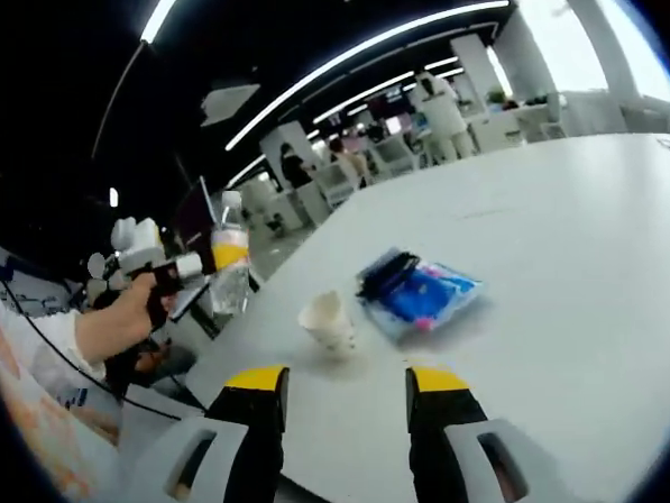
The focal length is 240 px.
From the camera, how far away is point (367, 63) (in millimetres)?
4011

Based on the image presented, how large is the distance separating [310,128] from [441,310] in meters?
5.998

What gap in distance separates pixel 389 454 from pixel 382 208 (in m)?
0.752

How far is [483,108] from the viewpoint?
393.8 cm

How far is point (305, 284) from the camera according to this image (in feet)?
1.960

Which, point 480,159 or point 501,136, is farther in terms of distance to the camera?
point 501,136

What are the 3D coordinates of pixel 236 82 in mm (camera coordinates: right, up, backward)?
(-1326, 2239, -2363)

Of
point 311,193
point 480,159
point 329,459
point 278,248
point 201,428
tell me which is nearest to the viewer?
point 201,428

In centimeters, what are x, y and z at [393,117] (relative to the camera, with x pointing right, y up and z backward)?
(82.0, 193.3, -295.3)

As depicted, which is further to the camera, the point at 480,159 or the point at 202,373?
the point at 480,159

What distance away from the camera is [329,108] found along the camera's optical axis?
501.7cm

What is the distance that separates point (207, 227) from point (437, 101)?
258.3 cm

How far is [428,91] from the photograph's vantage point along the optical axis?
2037 millimetres

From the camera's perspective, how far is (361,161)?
10.032 feet

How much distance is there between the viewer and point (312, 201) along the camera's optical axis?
12.273 feet

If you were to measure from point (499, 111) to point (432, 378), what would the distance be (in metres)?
3.616

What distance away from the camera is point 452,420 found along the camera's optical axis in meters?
0.058
